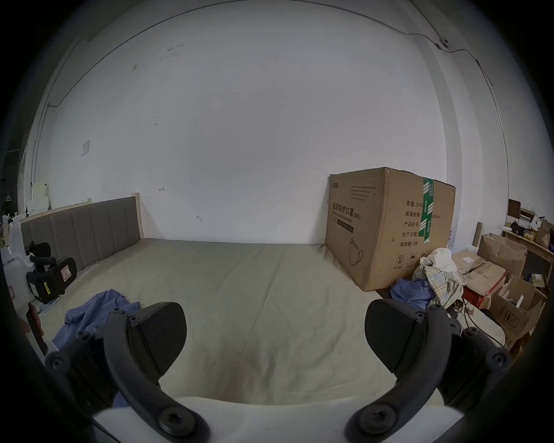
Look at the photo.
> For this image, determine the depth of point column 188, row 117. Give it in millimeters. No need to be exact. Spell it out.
Nine hundred sixty millimetres.
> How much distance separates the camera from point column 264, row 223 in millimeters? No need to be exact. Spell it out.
One thousand one hundred forty-nine millimetres.
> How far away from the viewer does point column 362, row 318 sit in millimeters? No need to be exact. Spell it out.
Four hundred thirty millimetres.
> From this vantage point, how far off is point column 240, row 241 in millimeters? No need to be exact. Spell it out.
One thousand one hundred sixty-nine millimetres.
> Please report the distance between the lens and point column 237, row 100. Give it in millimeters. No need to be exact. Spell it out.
Nine hundred fifty millimetres.
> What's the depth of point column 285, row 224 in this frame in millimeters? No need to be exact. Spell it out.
One thousand one hundred fifty-four millimetres.
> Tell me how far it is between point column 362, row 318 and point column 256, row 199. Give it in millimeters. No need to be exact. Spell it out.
Nine hundred twenty-nine millimetres.
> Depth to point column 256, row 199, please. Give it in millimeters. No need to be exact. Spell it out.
One thousand one hundred eleven millimetres.
